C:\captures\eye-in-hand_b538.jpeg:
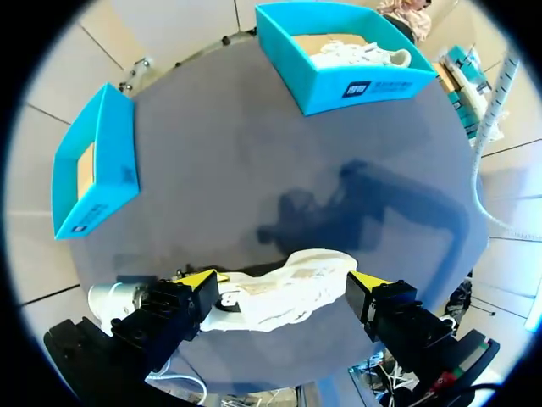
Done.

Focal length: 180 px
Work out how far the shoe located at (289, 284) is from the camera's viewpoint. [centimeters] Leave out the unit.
23.0
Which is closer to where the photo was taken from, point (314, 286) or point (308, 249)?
point (314, 286)
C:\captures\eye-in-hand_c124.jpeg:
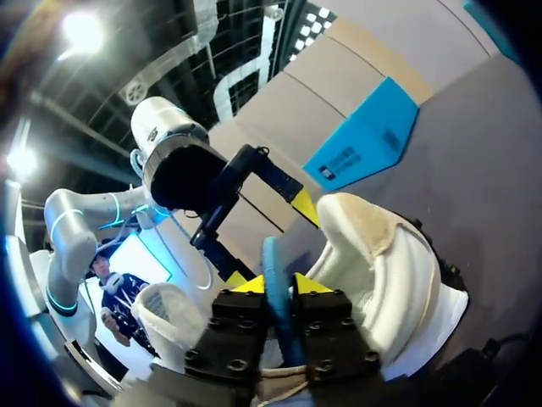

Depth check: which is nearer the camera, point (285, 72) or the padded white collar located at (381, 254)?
padded white collar located at (381, 254)
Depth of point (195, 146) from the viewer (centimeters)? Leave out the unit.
13.2
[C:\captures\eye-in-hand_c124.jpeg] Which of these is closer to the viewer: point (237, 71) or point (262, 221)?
point (262, 221)
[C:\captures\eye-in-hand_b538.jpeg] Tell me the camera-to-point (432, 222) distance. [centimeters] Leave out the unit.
34.4
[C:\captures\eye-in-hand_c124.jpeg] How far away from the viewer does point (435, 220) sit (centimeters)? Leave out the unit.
14.1
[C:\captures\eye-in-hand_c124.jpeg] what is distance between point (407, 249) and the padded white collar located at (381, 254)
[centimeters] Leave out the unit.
1.5
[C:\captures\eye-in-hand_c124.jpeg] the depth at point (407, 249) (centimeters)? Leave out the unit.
6.8
